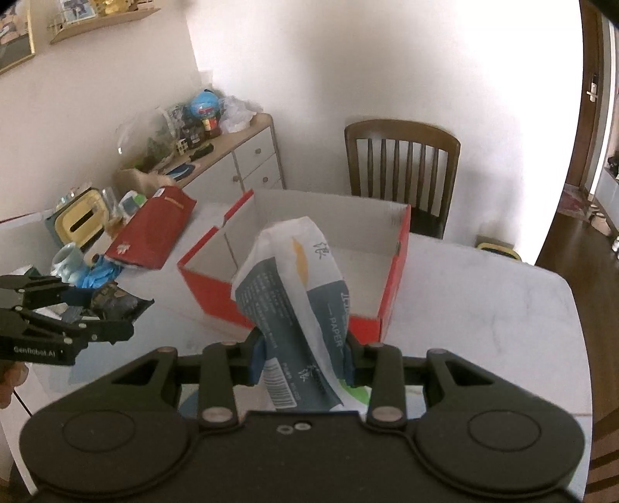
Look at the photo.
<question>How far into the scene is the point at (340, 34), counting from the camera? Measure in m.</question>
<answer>0.782 meters</answer>
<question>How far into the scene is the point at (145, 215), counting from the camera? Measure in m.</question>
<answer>0.604 meters</answer>
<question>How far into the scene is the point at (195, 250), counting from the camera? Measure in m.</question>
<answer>0.395 meters</answer>
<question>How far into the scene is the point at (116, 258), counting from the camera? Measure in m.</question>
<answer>0.542 meters</answer>
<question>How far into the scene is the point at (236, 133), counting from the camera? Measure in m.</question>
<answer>1.082 meters</answer>
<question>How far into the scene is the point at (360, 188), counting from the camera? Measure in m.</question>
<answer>1.178 meters</answer>
